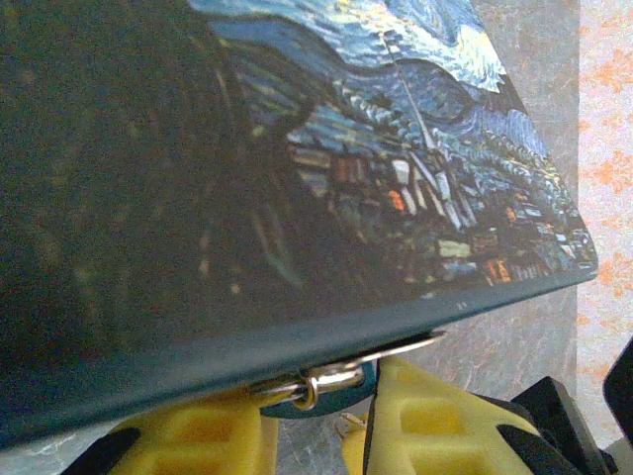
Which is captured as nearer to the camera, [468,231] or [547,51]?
[468,231]

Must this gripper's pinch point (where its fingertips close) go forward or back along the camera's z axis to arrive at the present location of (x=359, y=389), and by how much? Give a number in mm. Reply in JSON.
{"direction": "back", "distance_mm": 17}

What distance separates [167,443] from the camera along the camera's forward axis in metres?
0.061

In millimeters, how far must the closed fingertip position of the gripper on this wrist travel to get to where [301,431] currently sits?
110

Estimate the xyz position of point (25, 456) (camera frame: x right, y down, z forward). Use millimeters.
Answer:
(-84, 64, 114)

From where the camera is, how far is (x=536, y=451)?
0.182 ft

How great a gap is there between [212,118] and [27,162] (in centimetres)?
2.0

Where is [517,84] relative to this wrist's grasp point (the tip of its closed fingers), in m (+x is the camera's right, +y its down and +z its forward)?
(0.197, -0.182, 0.277)

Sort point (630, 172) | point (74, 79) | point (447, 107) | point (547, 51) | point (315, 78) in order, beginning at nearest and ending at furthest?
point (74, 79) < point (315, 78) < point (447, 107) < point (547, 51) < point (630, 172)

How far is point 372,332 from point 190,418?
0.043 meters

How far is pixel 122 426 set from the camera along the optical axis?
0.066 metres

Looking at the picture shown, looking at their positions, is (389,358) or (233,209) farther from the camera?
(389,358)

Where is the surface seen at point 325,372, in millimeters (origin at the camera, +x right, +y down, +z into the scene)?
(2, 23, 67)

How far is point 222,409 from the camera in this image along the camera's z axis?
0.234ft

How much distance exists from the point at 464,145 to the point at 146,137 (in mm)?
62

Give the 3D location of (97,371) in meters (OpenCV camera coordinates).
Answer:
(-0.018, 0.011, 0.033)

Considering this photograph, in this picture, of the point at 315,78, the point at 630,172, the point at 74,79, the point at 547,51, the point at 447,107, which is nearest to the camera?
the point at 74,79

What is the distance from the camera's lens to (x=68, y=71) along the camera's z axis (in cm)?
4.0

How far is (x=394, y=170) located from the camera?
0.063 meters

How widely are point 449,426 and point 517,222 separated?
42 mm

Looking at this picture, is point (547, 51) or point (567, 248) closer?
point (567, 248)

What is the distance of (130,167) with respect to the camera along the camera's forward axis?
0.133 feet

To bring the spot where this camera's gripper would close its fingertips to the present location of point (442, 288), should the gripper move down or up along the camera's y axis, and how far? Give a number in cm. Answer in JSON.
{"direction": "up", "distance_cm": 2.7}

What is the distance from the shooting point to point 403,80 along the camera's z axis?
0.075m

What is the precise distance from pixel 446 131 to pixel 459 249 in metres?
0.027

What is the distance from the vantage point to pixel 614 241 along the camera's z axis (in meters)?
0.536

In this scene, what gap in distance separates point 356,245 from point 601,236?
64.0cm
